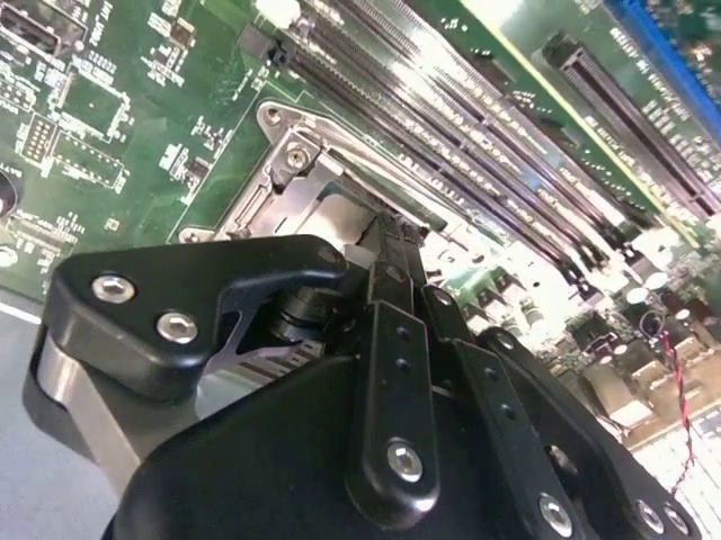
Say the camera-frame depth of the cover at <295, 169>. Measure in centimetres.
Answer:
Estimated at 14.4 centimeters.
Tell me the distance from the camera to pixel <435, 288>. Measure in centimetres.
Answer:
13.0 centimeters, roughly.
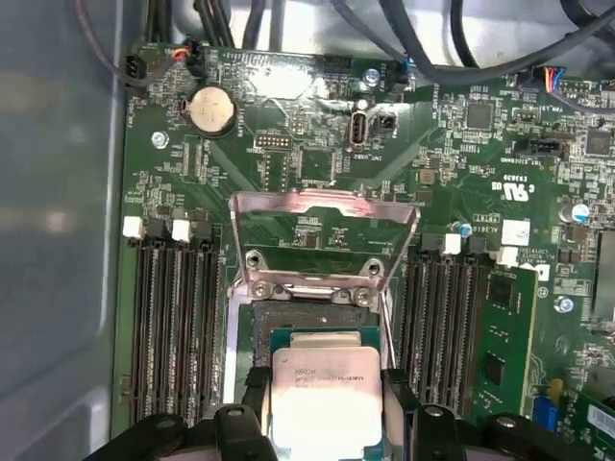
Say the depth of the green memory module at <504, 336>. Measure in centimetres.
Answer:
Estimated at 15.7 centimeters.
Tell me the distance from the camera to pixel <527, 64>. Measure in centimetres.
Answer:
16.6 centimeters, roughly.
